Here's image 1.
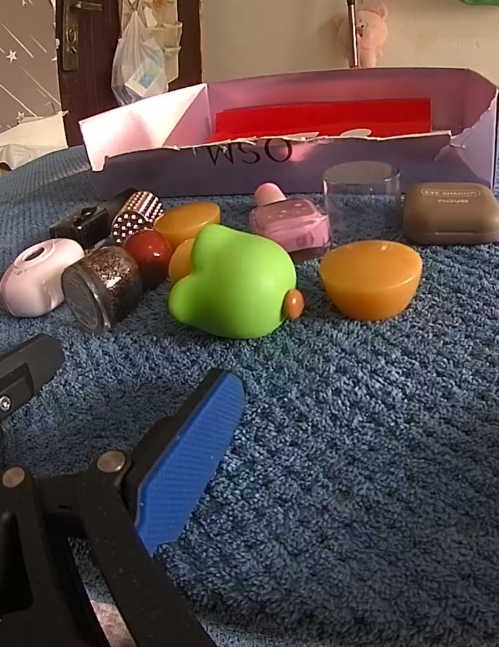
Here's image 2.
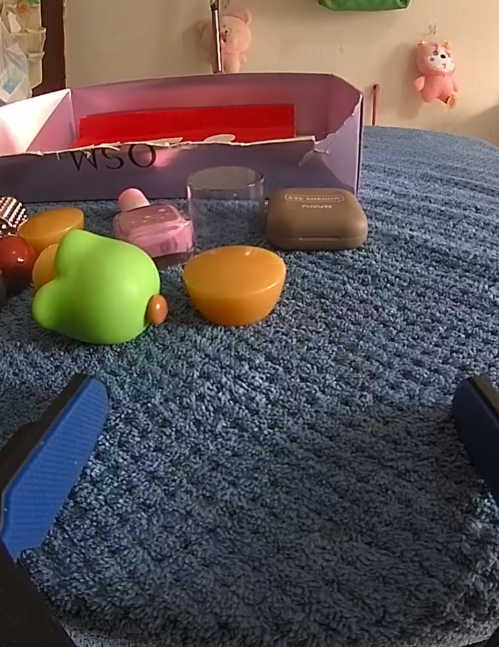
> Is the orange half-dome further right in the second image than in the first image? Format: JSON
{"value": "no"}
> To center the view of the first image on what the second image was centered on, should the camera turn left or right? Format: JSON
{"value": "right"}
